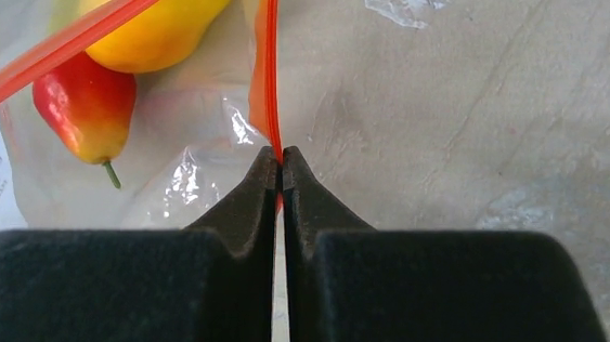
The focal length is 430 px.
To centre the red-yellow pear near column 86, row 104 in the photo, should the camera be panned right or left?
=> left
To set a cup down as far from the yellow fruit near column 170, row 24 as possible, which side of the image should it go on, right or left?
=> right
